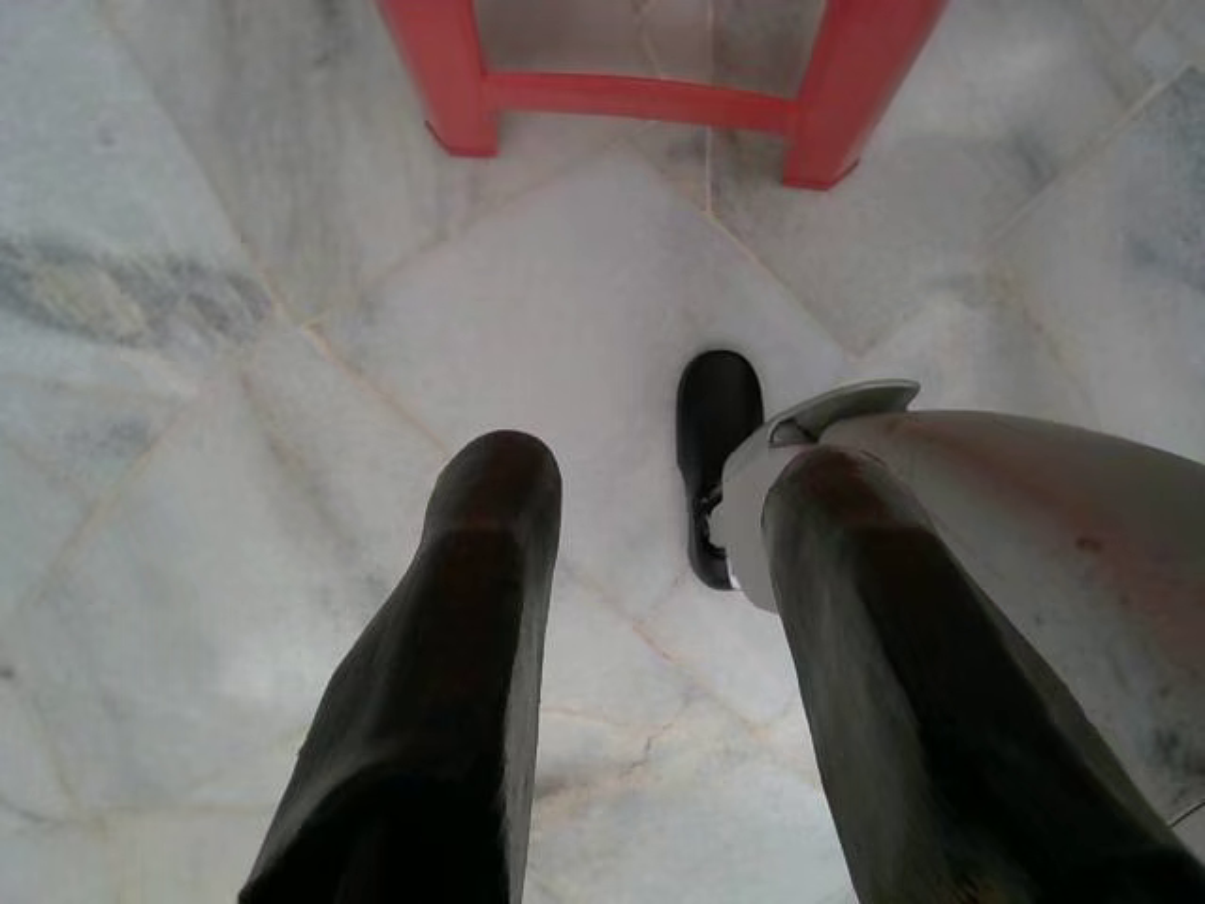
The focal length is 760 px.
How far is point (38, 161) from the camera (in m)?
0.650
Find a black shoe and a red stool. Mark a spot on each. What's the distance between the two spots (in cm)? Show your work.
Black shoe: pixel (722, 413), depth ≈ 62.1 cm
Red stool: pixel (872, 38), depth ≈ 38.2 cm
Gap in the image plane ≈ 18.4 cm
Depth gap = 62.1 - 38.2 = 23.9 cm
Total distance = sqrt(gap in the image plane^2 + depth gap^2) = sqrt(18.4^2 + 23.9^2) = 30.2 cm
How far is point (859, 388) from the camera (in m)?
0.292
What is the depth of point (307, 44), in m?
0.628
